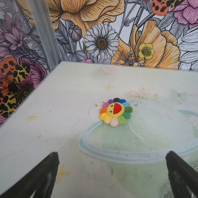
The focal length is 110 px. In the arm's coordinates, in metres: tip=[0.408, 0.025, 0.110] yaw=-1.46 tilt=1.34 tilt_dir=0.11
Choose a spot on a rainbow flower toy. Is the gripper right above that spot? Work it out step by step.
Rainbow flower toy: pixel (116, 112)
Spot straight below the gripper: (110, 190)
Gap right in the picture ≈ 0.011 m
Gap up in the picture ≈ 0.118 m
Picture right, in the arm's axes = (cos(yaw), sin(yaw)) = (cos(-1.46), sin(-1.46)) = (0.111, -0.994)
Picture up, in the arm's axes = (-sin(yaw), cos(yaw)) = (0.994, 0.111)
Move = gap right * picture right + gap up * picture up = 0.011 * (0.111, -0.994) + 0.118 * (0.994, 0.111) = (0.119, 0.002) m
New position = tip + move = (0.408, 0.025) + (0.119, 0.002) = (0.527, 0.027) m
Length of the move = sqrt(0.119^2 + 0.002^2) = 0.119 m
Lined up (within 0.02 m)? 0.119 >= 0.02, so no
